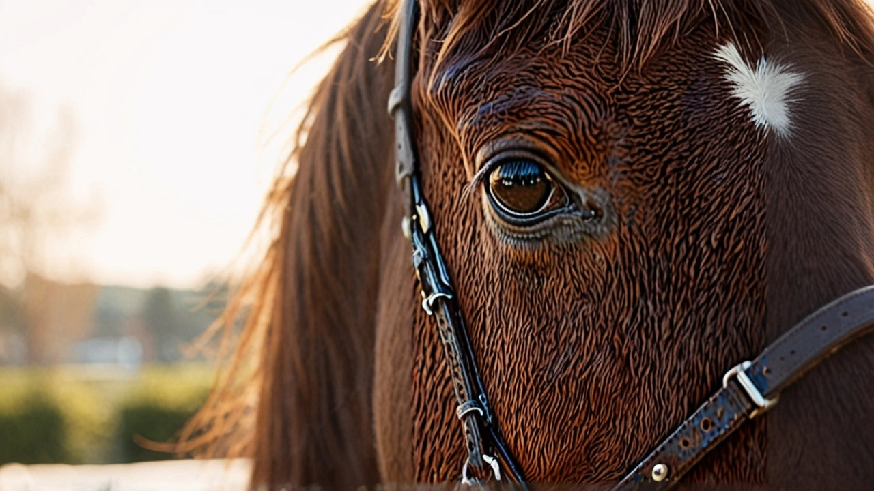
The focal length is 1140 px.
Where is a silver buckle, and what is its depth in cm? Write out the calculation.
Location: (750, 388)
Edges: (730, 368), (768, 409)
Size in pixels = √((768 - 730)² + (409 - 368)²) = 56 px
Physical size ≈ 3.0 cm
Depth = focal length · physical size / size in pixels = 1140 · 3.0 / 56 = 61.1 cm
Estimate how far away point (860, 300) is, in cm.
61.0
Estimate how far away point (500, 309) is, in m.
0.707
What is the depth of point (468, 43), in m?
0.729
